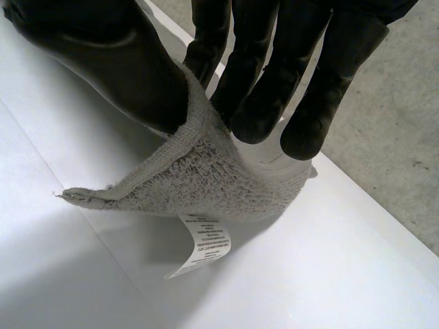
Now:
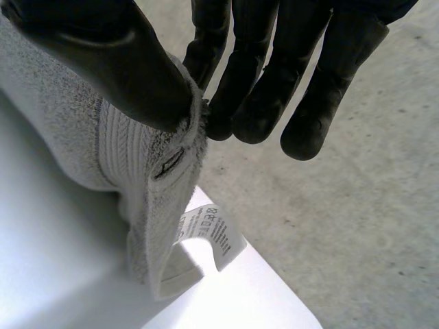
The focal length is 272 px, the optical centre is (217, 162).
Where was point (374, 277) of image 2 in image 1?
out of view
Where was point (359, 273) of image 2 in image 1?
out of view
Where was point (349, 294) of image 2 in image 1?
out of view
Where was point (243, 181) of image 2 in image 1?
[355, 120]
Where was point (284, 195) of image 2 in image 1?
[413, 131]
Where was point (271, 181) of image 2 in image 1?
[395, 115]
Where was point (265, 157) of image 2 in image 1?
[386, 87]
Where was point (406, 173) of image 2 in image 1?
out of view
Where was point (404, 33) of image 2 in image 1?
out of view
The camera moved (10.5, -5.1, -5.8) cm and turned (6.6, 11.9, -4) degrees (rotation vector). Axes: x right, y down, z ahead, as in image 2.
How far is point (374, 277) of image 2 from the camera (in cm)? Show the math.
In image 1: out of view, so can't triangulate
Estimated depth ≈ 57.9 cm
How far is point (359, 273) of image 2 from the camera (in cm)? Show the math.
In image 1: out of view, so can't triangulate
Estimated depth ≈ 58.9 cm
